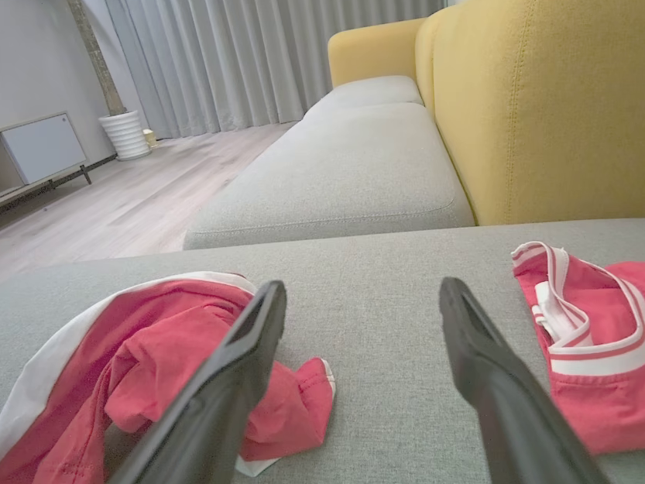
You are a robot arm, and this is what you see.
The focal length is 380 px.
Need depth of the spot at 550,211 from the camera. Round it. Around 55 centimeters.
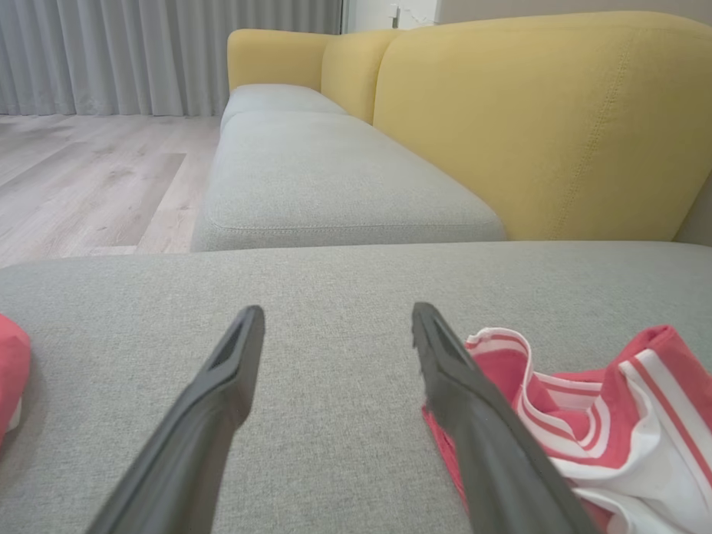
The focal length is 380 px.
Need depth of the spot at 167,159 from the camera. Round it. Around 208 centimeters.
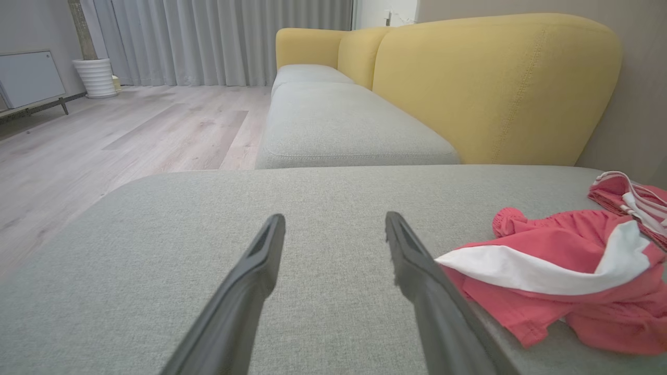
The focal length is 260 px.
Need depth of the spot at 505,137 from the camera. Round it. Around 65 centimeters.
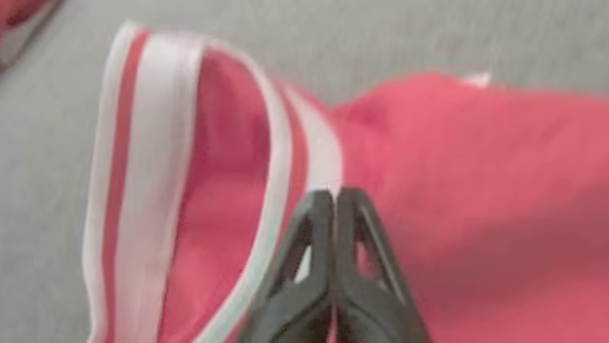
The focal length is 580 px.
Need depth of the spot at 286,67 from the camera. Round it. Around 22 centimeters.
